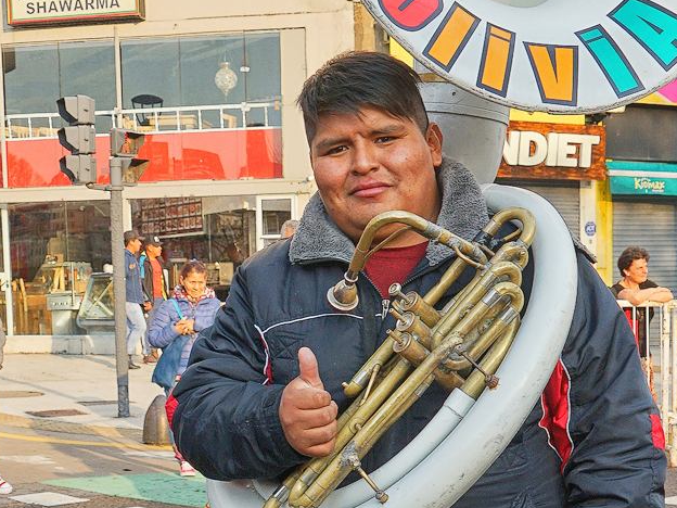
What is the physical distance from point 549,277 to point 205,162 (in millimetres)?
16656

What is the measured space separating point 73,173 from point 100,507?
4.66 metres

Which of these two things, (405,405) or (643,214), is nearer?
(405,405)

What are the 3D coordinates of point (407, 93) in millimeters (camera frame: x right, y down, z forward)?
(142, -331, 2375)

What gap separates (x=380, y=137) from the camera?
2.35 meters

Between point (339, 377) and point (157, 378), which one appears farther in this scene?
point (157, 378)

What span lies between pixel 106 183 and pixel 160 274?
3710 millimetres

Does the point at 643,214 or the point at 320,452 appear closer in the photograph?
the point at 320,452

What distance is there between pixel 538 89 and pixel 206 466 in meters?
0.99

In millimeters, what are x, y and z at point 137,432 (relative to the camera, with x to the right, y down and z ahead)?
(-1835, 1629, 10837)

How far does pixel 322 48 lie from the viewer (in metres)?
18.1

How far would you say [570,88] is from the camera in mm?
2354

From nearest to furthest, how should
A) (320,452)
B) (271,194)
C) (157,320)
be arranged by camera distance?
(320,452) → (157,320) → (271,194)

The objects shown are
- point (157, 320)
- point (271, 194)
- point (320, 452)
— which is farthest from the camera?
point (271, 194)

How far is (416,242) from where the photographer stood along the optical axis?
2.37 metres

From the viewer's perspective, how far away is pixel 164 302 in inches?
339

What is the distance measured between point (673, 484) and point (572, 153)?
10836 mm

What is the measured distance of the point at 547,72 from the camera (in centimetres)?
234

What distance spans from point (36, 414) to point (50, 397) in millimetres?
1325

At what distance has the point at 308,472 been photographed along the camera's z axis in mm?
2113

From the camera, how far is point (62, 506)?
7.64m

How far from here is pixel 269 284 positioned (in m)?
2.37

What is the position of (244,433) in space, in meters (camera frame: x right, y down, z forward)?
(-0.17, 0.33, 2.15)
